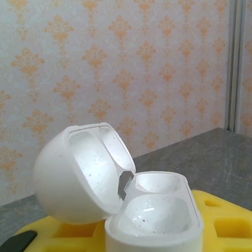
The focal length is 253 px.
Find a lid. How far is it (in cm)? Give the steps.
Pixel: (79, 175)
Edge pixels: (61, 132), (105, 219)
Size in the image = √((105 − 61)² + (219 − 132)²) = 97 px
Real size ≈ 2.2 cm
Distance from the camera = focal length × real size ÷ size in the image = 253 × 2.2 ÷ 97 = 5.7 cm
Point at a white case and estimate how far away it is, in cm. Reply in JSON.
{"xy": [152, 220], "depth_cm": 6.0}
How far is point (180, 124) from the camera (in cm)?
78.7
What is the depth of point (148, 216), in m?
0.06
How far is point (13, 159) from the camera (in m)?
0.52
